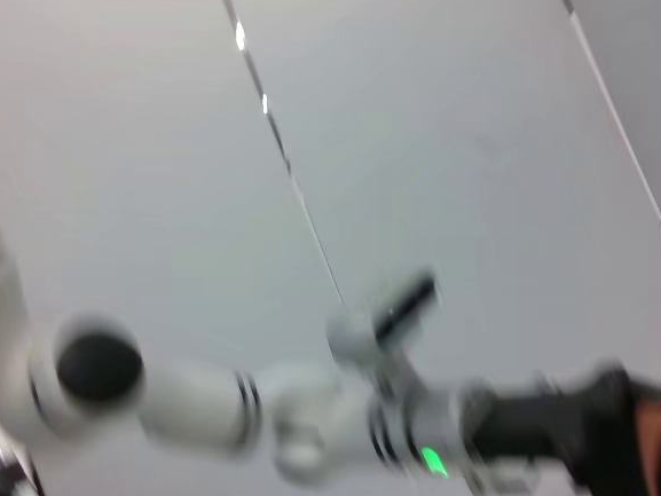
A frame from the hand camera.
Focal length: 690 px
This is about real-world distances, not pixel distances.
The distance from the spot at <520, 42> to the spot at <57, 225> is 603 mm.
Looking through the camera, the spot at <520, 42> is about 870 mm away.
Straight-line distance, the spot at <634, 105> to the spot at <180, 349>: 616 mm.
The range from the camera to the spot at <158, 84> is 831 mm.
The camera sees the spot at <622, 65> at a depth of 848 mm.
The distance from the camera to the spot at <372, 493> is 802 mm.
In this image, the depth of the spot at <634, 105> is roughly 849 mm.
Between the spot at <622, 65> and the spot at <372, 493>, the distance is 589 mm.
